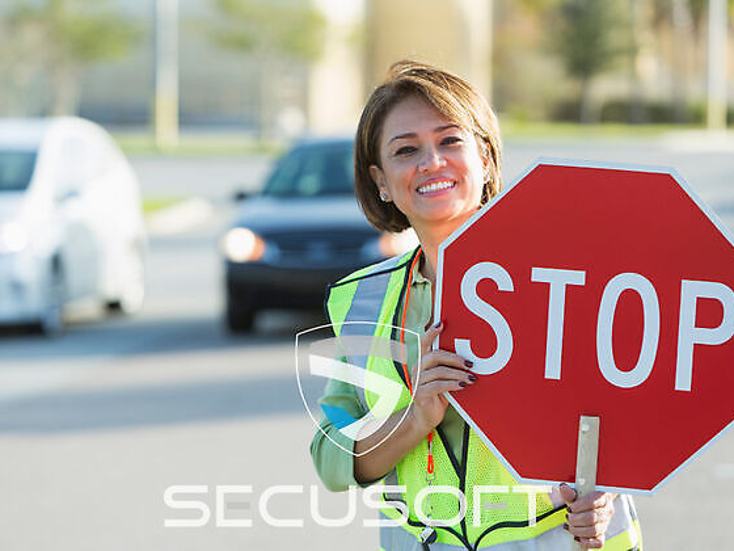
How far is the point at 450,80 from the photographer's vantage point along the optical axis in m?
2.75

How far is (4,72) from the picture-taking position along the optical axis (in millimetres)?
56765

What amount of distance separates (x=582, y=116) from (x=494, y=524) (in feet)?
223

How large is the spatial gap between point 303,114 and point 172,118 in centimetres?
1239

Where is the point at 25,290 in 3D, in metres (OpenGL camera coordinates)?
(-2.61, -0.12, -11.77)

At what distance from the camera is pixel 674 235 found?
2347 mm

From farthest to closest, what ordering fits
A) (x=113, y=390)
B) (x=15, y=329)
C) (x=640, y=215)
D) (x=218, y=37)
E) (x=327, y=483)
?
(x=218, y=37) → (x=15, y=329) → (x=113, y=390) → (x=327, y=483) → (x=640, y=215)

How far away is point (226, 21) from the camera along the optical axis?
62.0m

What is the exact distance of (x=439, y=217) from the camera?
2.73 metres

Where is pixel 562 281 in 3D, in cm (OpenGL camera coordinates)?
(30, -1, -238)

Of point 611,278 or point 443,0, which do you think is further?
point 443,0

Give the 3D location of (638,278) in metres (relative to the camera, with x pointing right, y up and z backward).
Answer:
(0.41, 0.00, -2.34)

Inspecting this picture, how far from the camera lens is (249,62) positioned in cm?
6647

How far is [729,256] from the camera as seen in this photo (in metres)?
2.33

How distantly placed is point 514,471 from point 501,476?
0.52 ft

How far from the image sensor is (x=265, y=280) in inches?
475

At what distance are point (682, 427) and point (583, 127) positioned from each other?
63.5 m

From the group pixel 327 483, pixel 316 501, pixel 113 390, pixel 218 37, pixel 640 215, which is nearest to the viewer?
pixel 640 215

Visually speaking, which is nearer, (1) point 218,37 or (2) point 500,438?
(2) point 500,438

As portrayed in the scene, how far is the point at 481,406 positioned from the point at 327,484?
475mm

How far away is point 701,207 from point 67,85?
60153 mm

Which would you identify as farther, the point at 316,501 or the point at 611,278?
the point at 316,501

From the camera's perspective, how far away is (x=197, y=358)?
11094 millimetres
